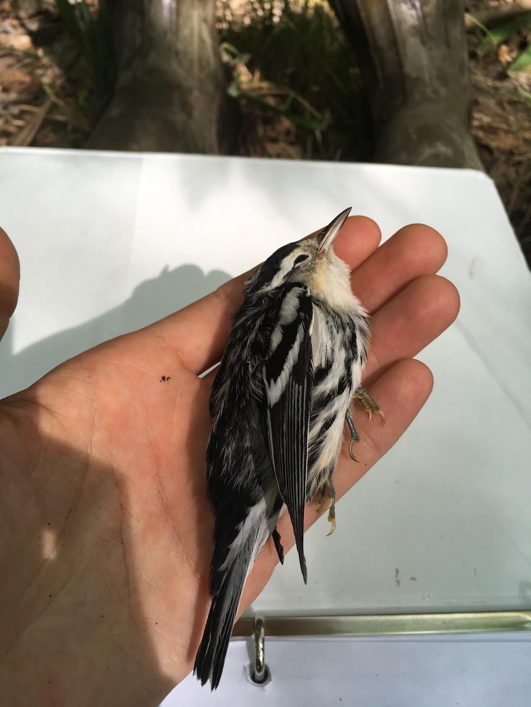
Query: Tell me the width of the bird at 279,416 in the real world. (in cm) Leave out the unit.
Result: 3.7
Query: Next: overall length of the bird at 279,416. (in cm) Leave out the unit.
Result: 12.3
